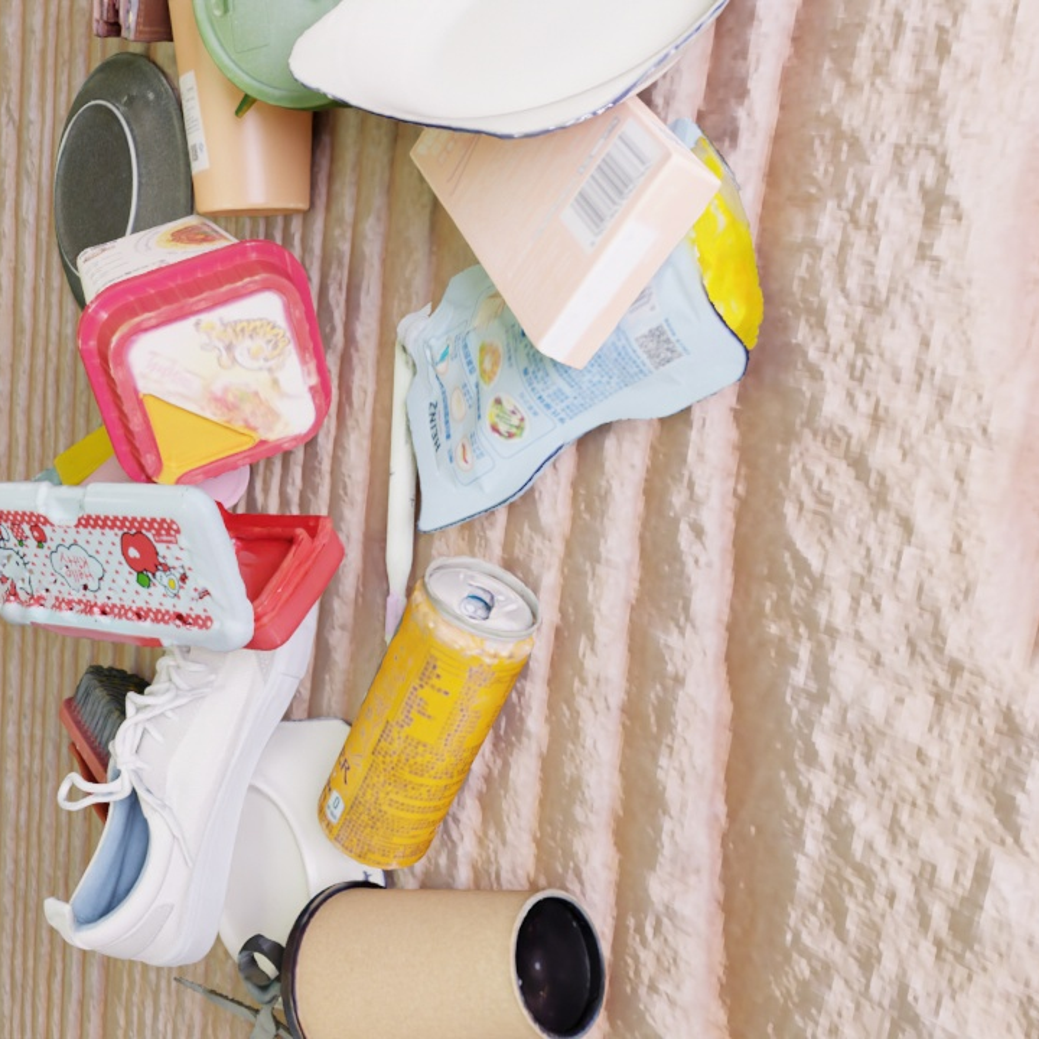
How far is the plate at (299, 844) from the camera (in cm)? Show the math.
Opposite edges: (286, 720), (286, 942)
True size ~ 12.1 cm
Size in pixels = 942 - 720 = 222 px
Focal length ~ 1320 px
Depth = focal length * true size / size in pixels = 1320 * 12.1 / 222 = 71.9 cm
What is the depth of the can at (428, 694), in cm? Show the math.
Opposite edges: (495, 565), (359, 862)
True size ~ 14.8 cm
Size in pixels = sqrt((495 - 359)**2 + (862 - 565)**2) = 327 px
Depth = focal length * true size / size in pixels = 1320 * 14.8 / 327 = 59.7 cm
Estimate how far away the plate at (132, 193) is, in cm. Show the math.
Opposite edges: (140, 54), (79, 308)
True size ~ 16.8 cm
Size in pixels = sqrt((140 - 79)**2 + (308 - 54)**2) = 261 px
Depth = focal length * true size / size in pixels = 1320 * 16.8 / 261 = 85.0 cm
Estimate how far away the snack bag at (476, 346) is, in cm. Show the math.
Opposite edges: (415, 456), (747, 220)
True size ~ 16.7 cm
Size in pixels = sqrt((747 - 415)**2 + (456 - 220)**2) = 407 px
Depth = focal length * true size / size in pixels = 1320 * 16.7 / 407 = 54.2 cm
